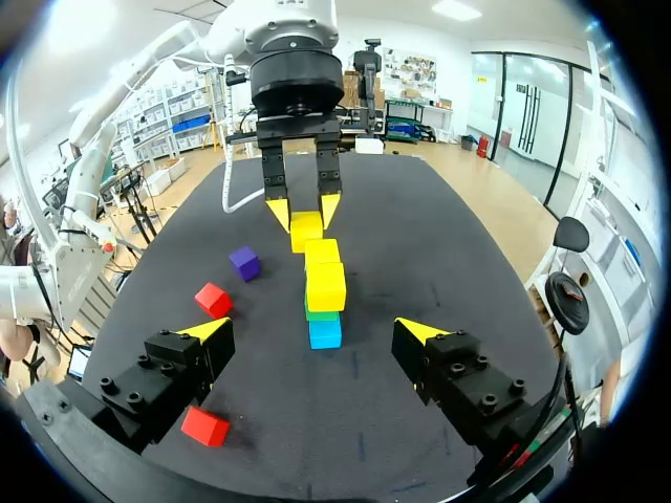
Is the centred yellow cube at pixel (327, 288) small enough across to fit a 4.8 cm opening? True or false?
True

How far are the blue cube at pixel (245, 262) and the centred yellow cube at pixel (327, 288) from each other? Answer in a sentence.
In the real scene, the blue cube at pixel (245, 262) and the centred yellow cube at pixel (327, 288) are separated by 14.6 cm, point to point.

